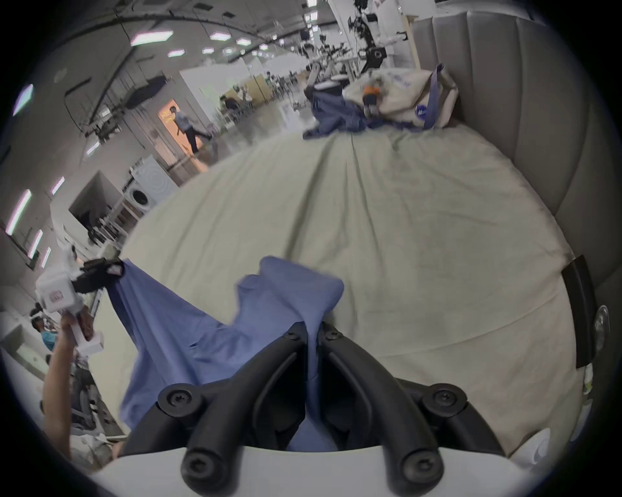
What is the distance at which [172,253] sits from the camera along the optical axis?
0.440m

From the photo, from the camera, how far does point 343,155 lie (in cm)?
38.8

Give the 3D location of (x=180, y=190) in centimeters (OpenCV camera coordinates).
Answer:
(-68.9, -31.0, 79.1)

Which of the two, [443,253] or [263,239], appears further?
[263,239]

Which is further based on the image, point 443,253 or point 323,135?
point 323,135

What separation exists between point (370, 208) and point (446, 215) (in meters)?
0.116

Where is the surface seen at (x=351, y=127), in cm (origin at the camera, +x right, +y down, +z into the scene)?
(11.6, -34.8, 44.4)

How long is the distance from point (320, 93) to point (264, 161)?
350mm

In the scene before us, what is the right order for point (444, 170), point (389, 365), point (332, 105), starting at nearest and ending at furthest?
point (389, 365) < point (444, 170) < point (332, 105)

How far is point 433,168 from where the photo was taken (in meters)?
0.270

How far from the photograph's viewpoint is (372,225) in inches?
9.97

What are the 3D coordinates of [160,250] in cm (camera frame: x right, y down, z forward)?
(-51.0, 0.7, 49.1)

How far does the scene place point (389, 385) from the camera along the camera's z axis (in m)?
0.051

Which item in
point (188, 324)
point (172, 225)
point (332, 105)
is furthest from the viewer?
point (172, 225)

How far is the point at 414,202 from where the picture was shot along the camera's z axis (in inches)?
9.69

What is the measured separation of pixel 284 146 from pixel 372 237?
486mm

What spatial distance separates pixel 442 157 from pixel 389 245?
24.2 cm

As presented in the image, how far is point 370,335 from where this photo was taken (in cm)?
17.7

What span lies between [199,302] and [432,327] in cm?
36.1

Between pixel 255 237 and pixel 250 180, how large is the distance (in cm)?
24.1

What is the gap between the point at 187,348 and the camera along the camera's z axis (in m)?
0.211

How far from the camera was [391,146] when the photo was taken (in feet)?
1.147

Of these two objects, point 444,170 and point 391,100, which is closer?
point 444,170
